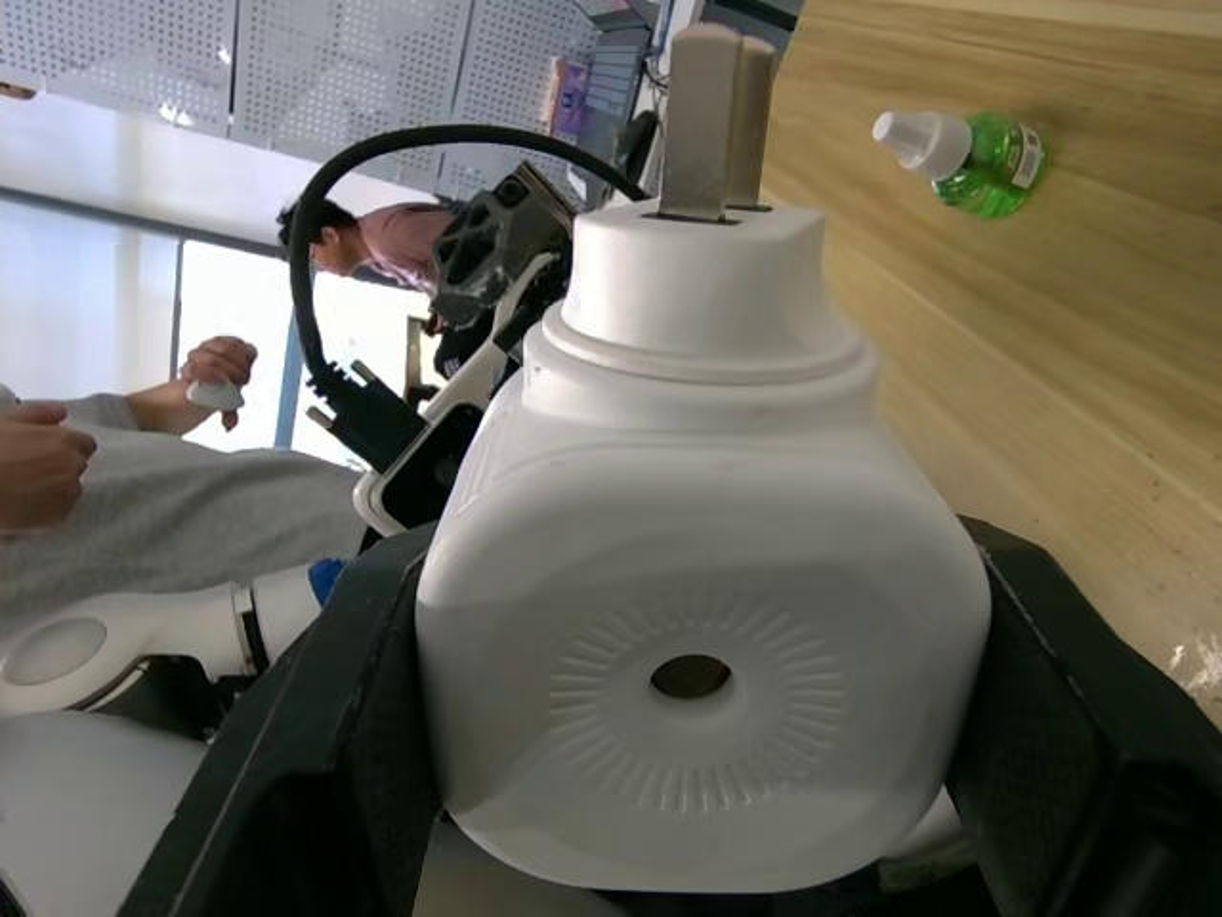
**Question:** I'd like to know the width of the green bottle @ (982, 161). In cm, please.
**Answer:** The green bottle @ (982, 161): about 4.2 centimeters.

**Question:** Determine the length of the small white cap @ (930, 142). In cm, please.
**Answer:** around 3.7 centimeters

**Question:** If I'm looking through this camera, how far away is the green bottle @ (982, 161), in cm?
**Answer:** The depth is 33.8 centimeters.

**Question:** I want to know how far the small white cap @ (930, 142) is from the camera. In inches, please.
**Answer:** 13.2 inches from the camera.

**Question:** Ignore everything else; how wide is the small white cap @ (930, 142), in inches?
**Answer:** roughly 1.0 inches

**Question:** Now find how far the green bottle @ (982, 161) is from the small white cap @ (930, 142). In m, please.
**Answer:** Around 0.027 meters, point to point.

